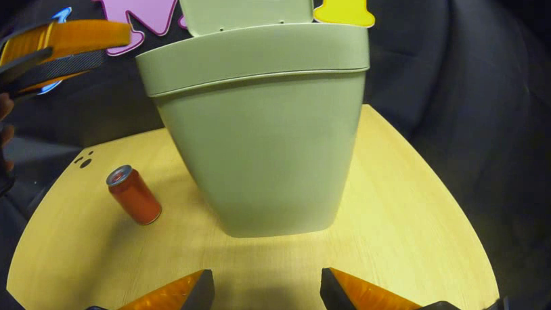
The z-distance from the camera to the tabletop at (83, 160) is 57.6 cm.
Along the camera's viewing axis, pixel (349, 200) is 31.5 cm out.
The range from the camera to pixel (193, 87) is 14.6 cm.
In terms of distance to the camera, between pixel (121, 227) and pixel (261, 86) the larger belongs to pixel (121, 227).
